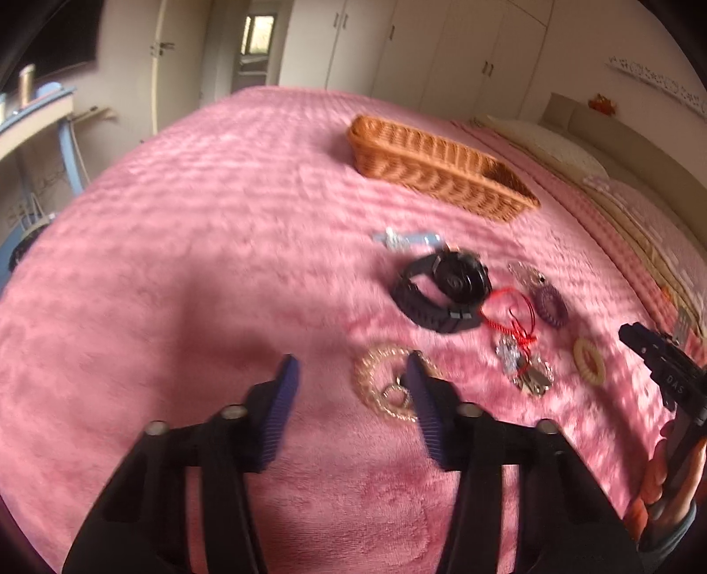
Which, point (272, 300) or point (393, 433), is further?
point (272, 300)

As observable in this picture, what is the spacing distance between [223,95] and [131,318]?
409.7 cm

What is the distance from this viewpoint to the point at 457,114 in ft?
6.067

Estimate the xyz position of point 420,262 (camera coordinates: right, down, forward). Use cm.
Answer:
(5.1, -2.3, 20.0)

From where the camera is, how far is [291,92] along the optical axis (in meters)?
0.905

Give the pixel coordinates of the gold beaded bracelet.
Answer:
(380, 379)

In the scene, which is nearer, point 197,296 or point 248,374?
point 248,374

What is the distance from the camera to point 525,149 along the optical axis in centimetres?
101.6

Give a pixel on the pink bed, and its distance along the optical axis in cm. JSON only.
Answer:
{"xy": [185, 247], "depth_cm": 18.5}

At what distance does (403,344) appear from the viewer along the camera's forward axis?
0.171 metres

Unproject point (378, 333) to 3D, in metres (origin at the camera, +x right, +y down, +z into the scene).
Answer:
(0.016, 0.026, 0.173)

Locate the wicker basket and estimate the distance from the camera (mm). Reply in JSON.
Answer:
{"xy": [437, 172], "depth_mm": 312}

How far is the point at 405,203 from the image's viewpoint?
0.315 meters

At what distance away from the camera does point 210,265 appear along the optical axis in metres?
0.180

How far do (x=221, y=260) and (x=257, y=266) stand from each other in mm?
30

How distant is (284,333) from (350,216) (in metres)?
0.152

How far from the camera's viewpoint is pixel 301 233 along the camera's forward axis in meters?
0.227

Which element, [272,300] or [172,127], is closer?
[272,300]

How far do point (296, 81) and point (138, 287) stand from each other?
6.992ft

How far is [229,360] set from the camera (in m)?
0.136
